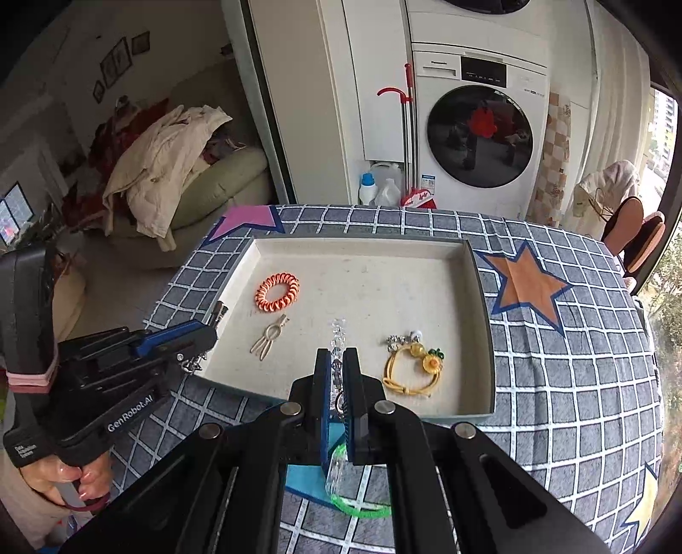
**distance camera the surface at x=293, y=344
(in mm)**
The camera is 268 millimeters from the surface at x=293, y=344.

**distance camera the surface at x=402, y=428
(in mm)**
The camera is 63 millimeters from the surface at x=402, y=428.

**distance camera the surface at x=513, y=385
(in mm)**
The camera is 198 millimeters from the surface at x=513, y=385.

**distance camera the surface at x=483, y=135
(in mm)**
The camera is 841 millimeters from the surface at x=483, y=135.

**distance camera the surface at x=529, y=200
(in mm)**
The camera is 977 millimeters from the surface at x=529, y=200.

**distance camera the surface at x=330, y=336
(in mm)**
The camera is 268 millimeters from the surface at x=330, y=336.

